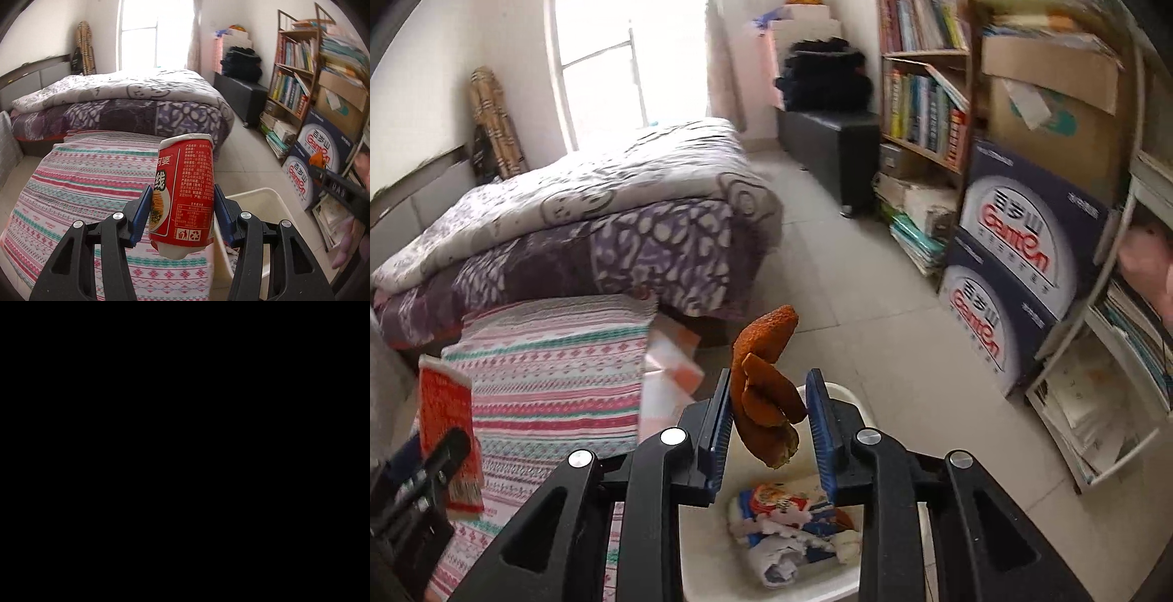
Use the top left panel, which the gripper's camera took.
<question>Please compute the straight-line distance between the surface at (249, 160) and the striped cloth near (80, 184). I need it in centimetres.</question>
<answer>93.0</answer>
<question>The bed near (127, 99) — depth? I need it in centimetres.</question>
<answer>60.6</answer>
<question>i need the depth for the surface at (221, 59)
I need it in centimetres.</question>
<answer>164.4</answer>
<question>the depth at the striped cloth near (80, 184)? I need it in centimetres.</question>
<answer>32.4</answer>
